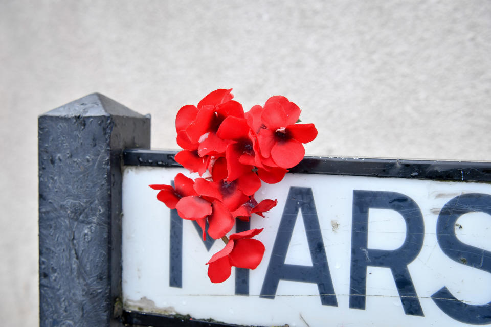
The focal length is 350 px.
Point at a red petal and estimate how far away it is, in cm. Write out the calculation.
Pixel: (220, 220)
Edges: (218, 238), (221, 202)
Size in pixels = √((221 - 218)² + (238 - 202)²) = 36 px
Physical size ≈ 2.8 cm
Distance from the camera = focal length × physical size / size in pixels = 350 × 2.8 / 36 = 27.2 cm
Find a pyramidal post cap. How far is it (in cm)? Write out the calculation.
Pixel: (93, 108)
Edges: (42, 114), (149, 115)
Size in pixels = √((149 - 42)² + (115 - 114)²) = 107 px
Physical size ≈ 10.5 cm
Distance from the camera = focal length × physical size / size in pixels = 350 × 10.5 / 107 = 34.3 cm
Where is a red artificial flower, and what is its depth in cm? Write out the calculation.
Pixel: (283, 133)
Edges: (277, 95), (288, 167)
Size in pixels = √((288 - 277)² + (167 - 95)²) = 73 px
Physical size ≈ 5.4 cm
Distance from the camera = focal length × physical size / size in pixels = 350 × 5.4 / 73 = 25.9 cm
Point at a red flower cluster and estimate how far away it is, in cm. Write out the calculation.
Pixel: (232, 168)
Edges: (211, 280), (254, 106)
Size in pixels = √((254 - 211)² + (280 - 106)²) = 179 px
Physical size ≈ 14.0 cm
Distance from the camera = focal length × physical size / size in pixels = 350 × 14.0 / 179 = 27.4 cm
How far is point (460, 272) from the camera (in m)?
0.287
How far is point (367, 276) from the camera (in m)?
0.303
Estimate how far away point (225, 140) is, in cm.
27.2
